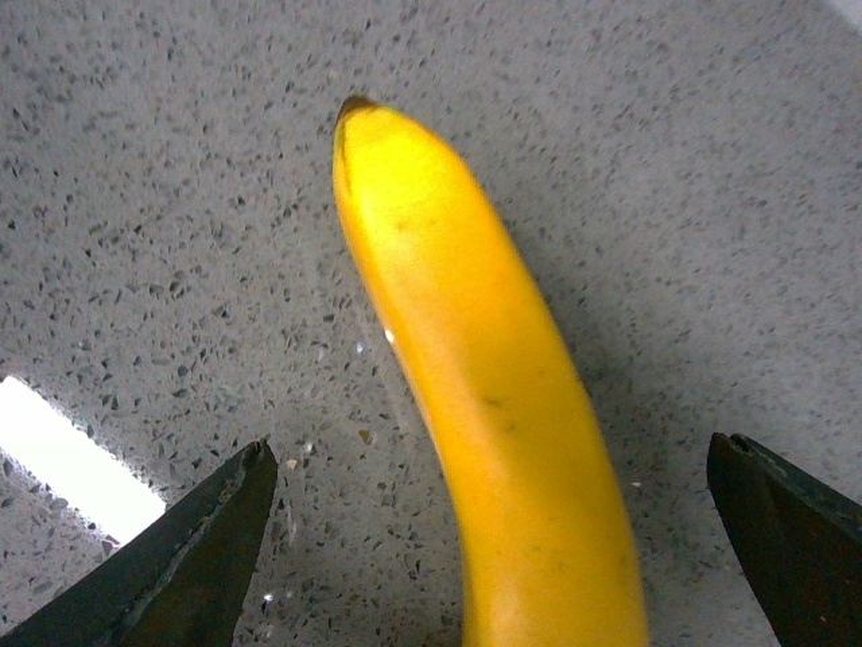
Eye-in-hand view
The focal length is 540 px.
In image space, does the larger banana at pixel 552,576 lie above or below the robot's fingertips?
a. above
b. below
b.
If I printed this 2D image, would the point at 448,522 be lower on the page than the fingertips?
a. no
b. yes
b.
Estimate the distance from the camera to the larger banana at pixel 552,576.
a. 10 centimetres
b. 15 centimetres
a.
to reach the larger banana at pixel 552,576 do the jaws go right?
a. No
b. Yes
b.
